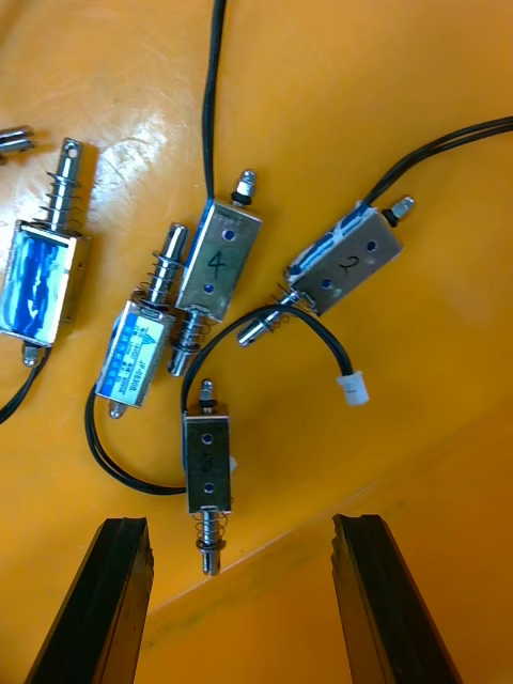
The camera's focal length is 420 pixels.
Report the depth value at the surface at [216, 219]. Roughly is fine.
105 mm
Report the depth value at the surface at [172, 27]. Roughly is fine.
103 mm
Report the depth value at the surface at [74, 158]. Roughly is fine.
103 mm
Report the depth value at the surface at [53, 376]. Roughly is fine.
130 mm
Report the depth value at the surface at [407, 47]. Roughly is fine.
109 mm
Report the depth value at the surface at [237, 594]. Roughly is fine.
151 mm
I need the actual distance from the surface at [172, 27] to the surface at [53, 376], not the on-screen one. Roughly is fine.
102 mm
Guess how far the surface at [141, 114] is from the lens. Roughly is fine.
108 mm
